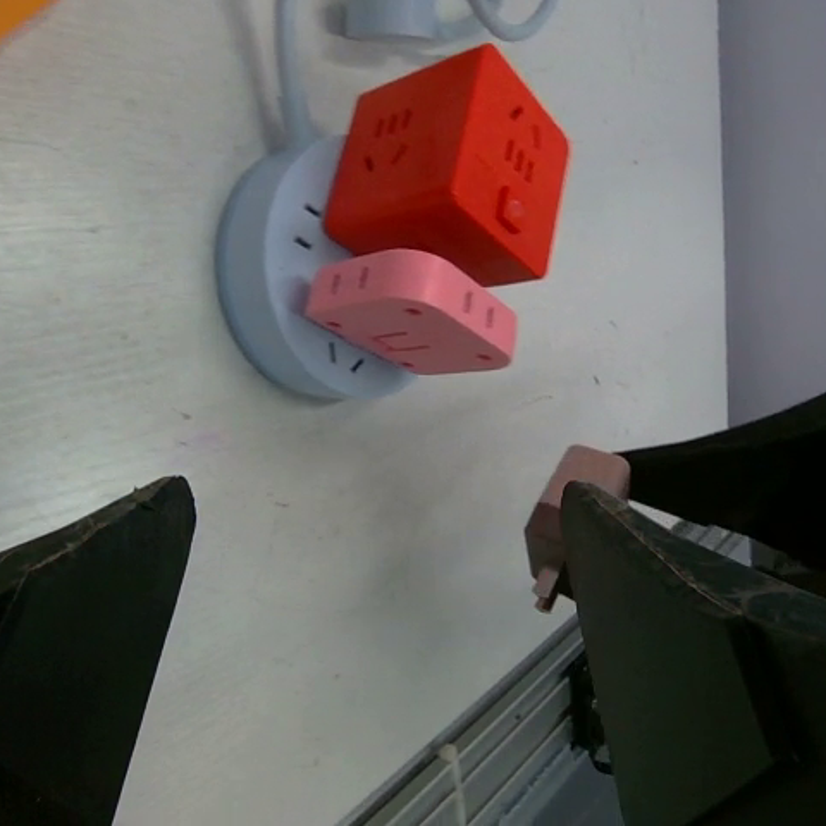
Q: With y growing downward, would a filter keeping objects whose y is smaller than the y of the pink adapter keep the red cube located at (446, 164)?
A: yes
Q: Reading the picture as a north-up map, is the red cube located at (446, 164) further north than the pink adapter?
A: yes
